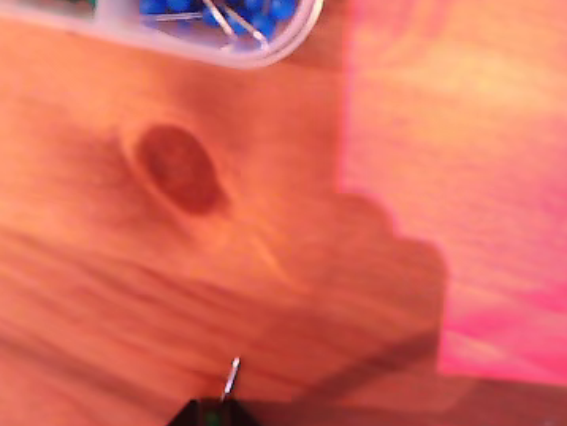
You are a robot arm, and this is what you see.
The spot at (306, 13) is 0.6 in above the tabletop.
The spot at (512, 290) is 0.0 in above the tabletop.
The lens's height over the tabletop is 4.4 in.
